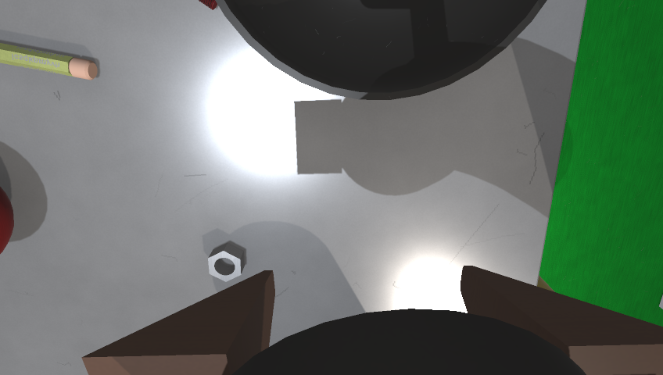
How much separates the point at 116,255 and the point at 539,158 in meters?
0.262

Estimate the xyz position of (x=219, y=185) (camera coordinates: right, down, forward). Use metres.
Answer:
(-0.065, -0.001, 0.205)

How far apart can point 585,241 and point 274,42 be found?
109.9cm

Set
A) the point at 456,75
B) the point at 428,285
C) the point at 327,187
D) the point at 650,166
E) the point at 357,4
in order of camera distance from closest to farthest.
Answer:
1. the point at 456,75
2. the point at 357,4
3. the point at 327,187
4. the point at 428,285
5. the point at 650,166

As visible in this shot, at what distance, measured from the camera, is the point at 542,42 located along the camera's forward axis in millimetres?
179

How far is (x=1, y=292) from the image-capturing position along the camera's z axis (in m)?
0.230

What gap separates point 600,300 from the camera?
1.027 meters

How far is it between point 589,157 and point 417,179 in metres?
0.889

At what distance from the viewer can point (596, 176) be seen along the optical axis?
888 mm

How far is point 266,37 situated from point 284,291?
6.17 inches

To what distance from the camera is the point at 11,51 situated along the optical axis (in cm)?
16.9

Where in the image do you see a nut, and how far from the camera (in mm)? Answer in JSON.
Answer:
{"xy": [223, 269], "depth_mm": 220}

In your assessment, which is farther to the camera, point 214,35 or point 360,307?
point 360,307

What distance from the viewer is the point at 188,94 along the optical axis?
0.186m

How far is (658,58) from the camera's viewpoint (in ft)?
2.585

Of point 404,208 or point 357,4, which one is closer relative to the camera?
point 357,4

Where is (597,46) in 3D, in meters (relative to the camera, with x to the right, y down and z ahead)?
(0.589, -0.312, 0.778)

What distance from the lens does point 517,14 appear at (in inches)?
5.55
